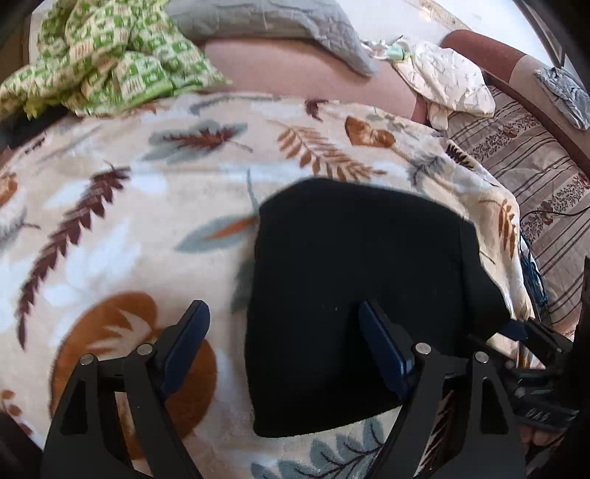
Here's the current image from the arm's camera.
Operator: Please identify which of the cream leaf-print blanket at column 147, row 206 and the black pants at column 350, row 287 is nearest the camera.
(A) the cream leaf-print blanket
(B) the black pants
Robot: (B)
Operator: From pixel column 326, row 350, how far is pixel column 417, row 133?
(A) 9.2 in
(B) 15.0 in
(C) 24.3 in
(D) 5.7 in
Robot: (C)
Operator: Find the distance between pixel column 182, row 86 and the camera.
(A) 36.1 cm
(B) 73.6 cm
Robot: (A)
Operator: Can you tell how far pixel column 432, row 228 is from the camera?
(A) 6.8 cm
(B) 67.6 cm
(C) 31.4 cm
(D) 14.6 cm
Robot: (D)
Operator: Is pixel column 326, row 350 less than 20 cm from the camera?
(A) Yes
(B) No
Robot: (A)
